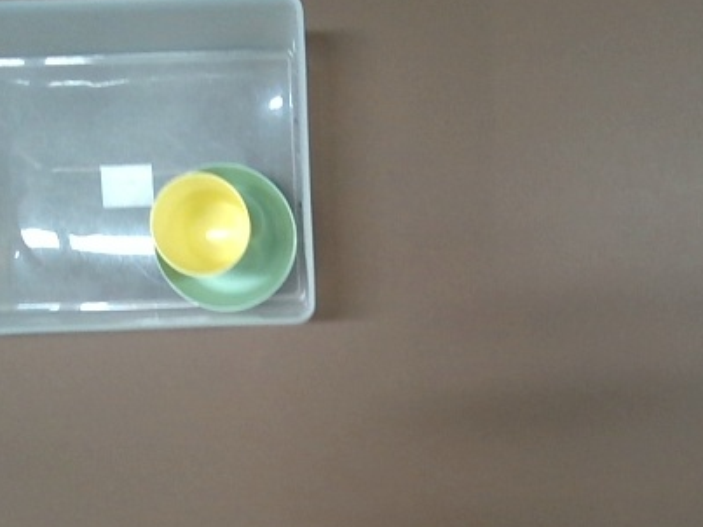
the yellow cup width (real): 2.8 inches.
depth to the yellow cup: 20.0 inches.
